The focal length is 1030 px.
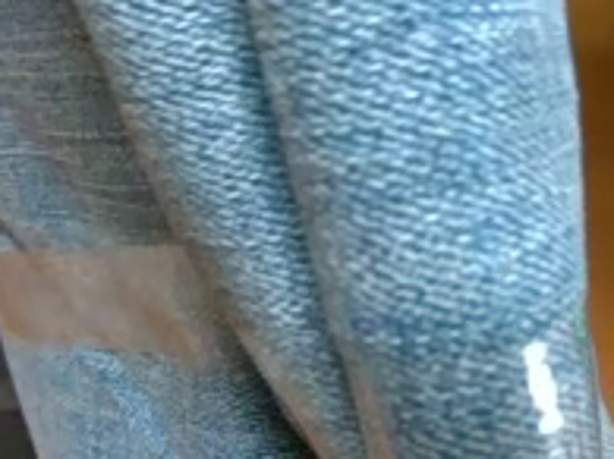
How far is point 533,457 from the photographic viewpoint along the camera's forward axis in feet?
0.22

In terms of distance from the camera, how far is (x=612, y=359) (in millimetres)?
737

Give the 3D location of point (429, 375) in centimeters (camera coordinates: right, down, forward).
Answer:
(0.8, 1.0, 6.7)

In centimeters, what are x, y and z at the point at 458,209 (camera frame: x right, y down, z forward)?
(1.0, -0.1, 6.6)

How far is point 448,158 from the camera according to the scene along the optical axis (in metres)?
0.07

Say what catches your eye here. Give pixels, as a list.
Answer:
- folded denim [269, 95]

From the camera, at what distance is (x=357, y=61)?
65mm

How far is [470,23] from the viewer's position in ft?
0.21

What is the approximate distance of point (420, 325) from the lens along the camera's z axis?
0.07 meters

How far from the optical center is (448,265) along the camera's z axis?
6.6 cm

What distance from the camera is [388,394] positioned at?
6.9cm

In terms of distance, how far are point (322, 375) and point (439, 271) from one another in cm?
1.4

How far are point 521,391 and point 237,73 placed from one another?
0.03 meters
